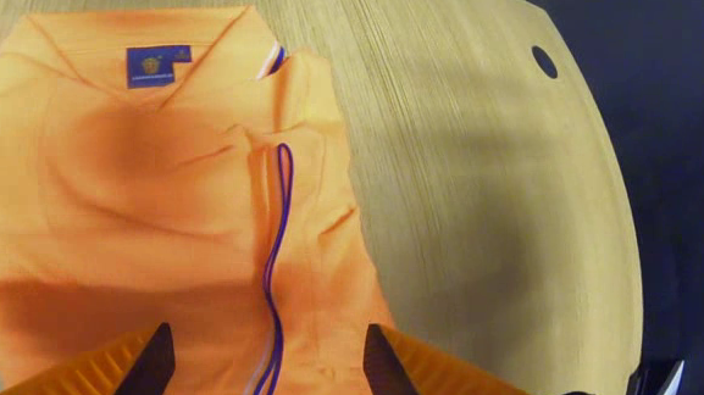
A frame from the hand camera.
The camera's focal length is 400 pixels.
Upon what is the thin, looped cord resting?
The cord is resting on the orange garment.
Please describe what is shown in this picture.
An orange garment with a collar lies on a light wood-grain table with a thin dark blue or purple cord on top of it, while the two orange and black fingers of a gripper are visible at the lower edge.
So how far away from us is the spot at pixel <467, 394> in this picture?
100 millimeters
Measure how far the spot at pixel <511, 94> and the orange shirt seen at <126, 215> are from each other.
349 millimeters
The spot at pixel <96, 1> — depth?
181 millimeters
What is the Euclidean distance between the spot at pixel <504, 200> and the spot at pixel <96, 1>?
343 millimeters
